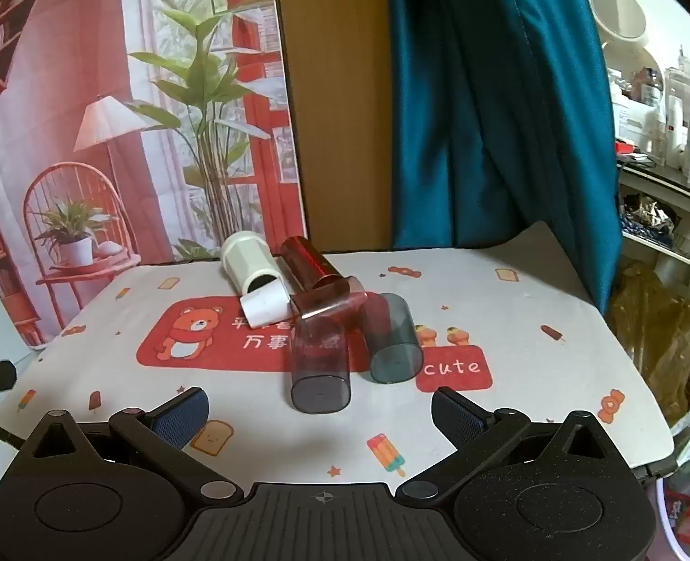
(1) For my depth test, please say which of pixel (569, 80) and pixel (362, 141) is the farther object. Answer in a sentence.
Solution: My answer is pixel (362, 141).
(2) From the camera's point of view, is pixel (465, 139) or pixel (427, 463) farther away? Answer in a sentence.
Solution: It would be pixel (465, 139).
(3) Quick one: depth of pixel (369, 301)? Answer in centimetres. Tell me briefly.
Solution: Somewhere near 42.5 cm.
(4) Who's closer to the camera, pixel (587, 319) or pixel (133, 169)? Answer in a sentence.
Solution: Pixel (587, 319) is in front.
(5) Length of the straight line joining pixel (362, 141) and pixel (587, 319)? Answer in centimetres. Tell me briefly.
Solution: Close to 52.9 cm.
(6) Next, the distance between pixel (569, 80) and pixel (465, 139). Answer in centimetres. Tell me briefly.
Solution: Roughly 21.7 cm.
